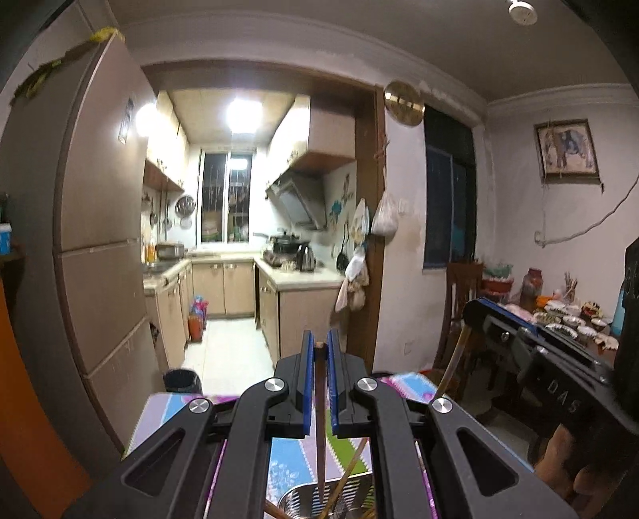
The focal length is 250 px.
Estimate how far from the lens pixel (507, 338) is. (in metres) Round it. Reply in plain English.
Roughly 0.1 meters from the viewpoint.

Order the striped tablecloth at (287, 459) and pixel (351, 327) by distance to the camera: which is closest? Reply in plain English.
The striped tablecloth at (287, 459), I think.

So how far away from us is pixel (520, 266) in this picture in metres? Round it. Reply in plain English.
It's roughly 1.6 meters from the lens.

Now determine: pixel (430, 317) or pixel (420, 158), which is farther from the camera? Reply in plain English.
Pixel (430, 317) is the farther one.

Give the depth of pixel (375, 296) relative to the camera. (in metres) Round it. Reply in plain English.
Pixel (375, 296) sits about 1.5 meters away.

